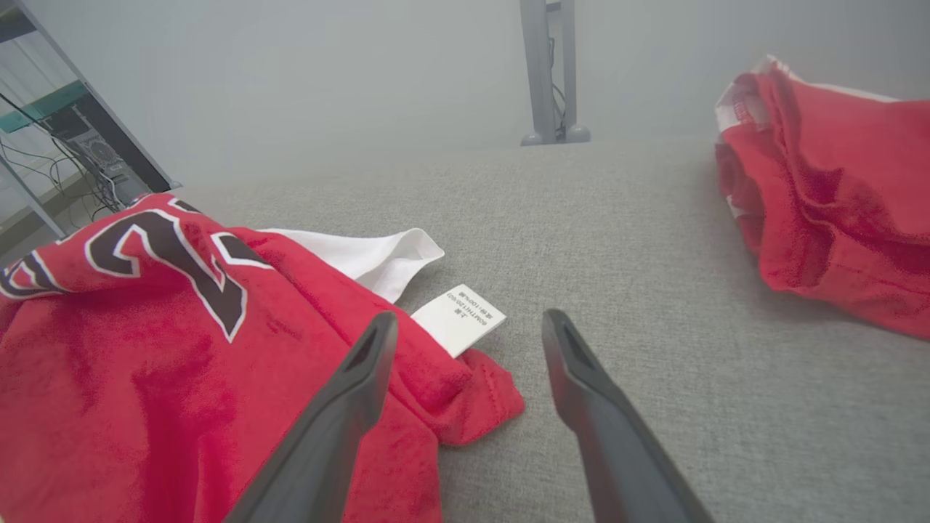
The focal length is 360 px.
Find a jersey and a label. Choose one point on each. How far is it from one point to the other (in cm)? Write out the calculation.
Jersey: pixel (144, 348), depth: about 15.8 cm
Label: pixel (457, 319), depth: about 14.5 cm
Difference in the image plane: about 14.2 cm
Depth difference = 15.8 - 14.5 = 1.3 cm
Total distance = sqrt(difference in the image plane^2 + depth difference^2) = sqrt(14.2^2 + 1.3^2) = 14.3 cm
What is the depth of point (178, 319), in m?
0.163
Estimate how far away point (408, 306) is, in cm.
19.9
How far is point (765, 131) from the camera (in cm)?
17.6
